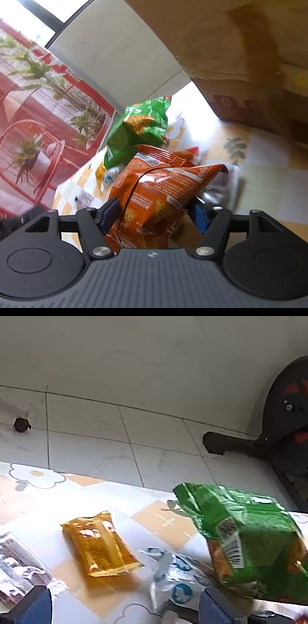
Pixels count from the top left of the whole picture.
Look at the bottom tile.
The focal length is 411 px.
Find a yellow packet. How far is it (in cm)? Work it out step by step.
Location: (98, 544)
Edge pixels: (77, 557), (119, 536)
Size in pixels = sqrt((119 - 77)^2 + (557 - 536)^2) = 47 px
Physical size ≈ 3.8 cm
Distance = focal length * physical size / size in pixels = 411 * 3.8 / 47 = 33.2 cm
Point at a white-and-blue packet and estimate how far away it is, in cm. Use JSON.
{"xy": [178, 583], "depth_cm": 27.8}
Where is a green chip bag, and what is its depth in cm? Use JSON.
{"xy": [252, 550], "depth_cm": 28.5}
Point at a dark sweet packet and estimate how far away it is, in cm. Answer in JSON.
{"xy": [8, 566], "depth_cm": 27.7}
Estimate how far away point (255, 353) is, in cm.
154.1
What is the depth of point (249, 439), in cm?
163.2
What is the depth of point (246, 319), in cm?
144.4
